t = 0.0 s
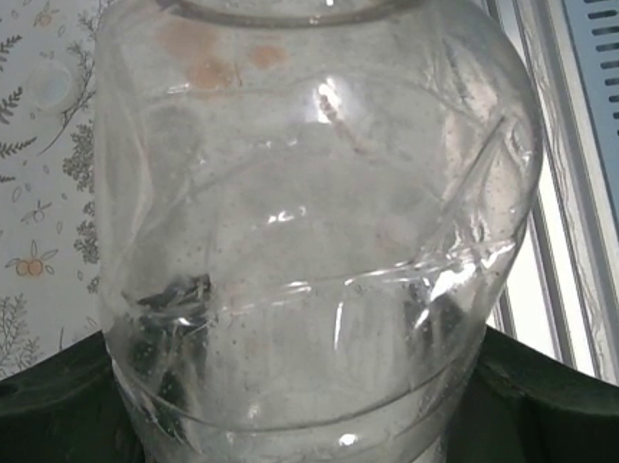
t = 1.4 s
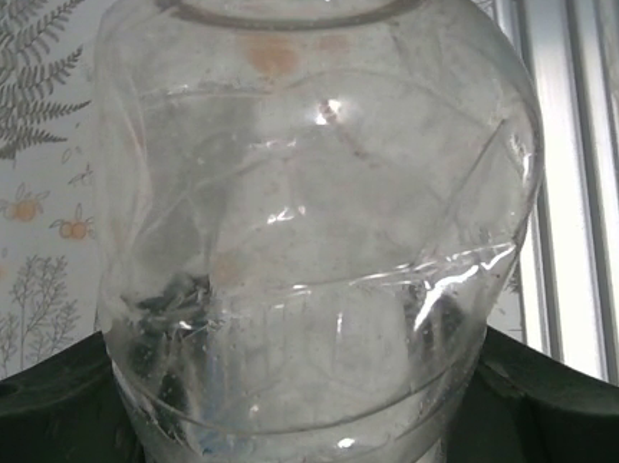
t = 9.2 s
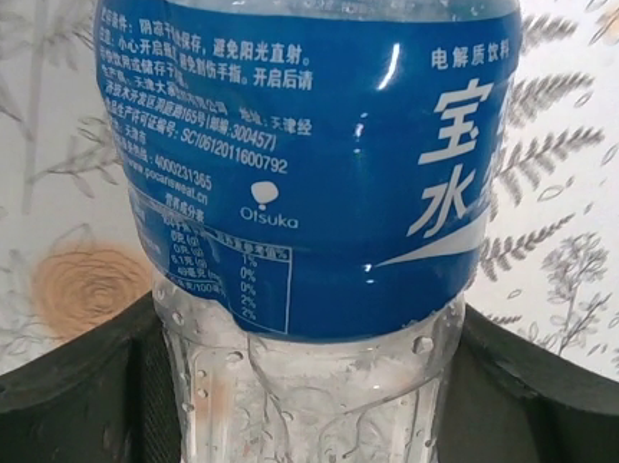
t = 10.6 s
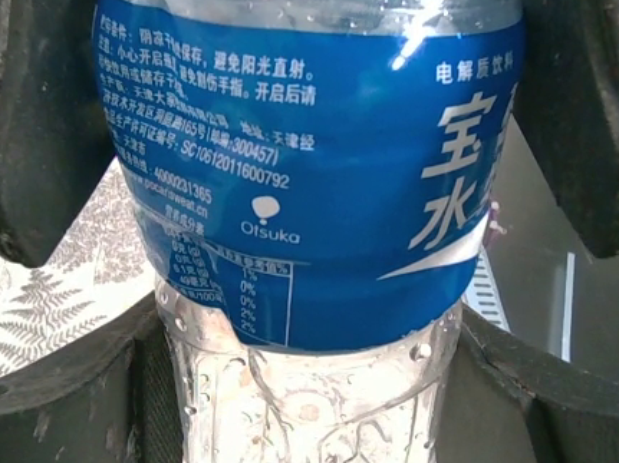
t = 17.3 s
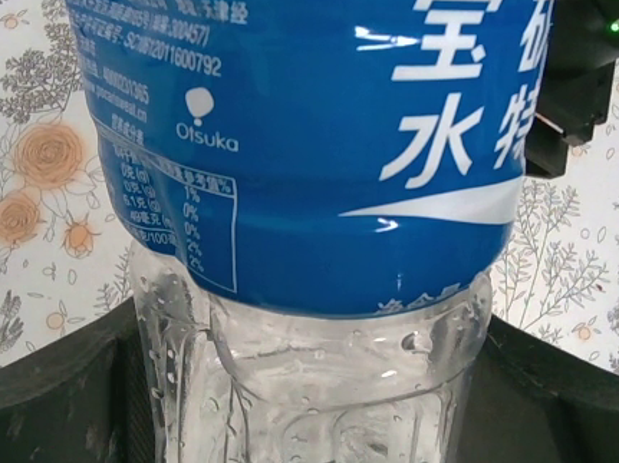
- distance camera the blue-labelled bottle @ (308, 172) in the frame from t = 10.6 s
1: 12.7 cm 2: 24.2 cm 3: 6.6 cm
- 3
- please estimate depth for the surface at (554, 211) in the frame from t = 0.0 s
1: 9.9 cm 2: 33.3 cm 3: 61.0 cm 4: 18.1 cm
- 2
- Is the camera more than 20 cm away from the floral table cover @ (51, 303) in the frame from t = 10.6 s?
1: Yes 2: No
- 1
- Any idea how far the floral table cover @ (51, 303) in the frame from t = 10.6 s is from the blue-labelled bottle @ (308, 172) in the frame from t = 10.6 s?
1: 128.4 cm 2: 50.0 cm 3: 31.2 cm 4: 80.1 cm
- 2
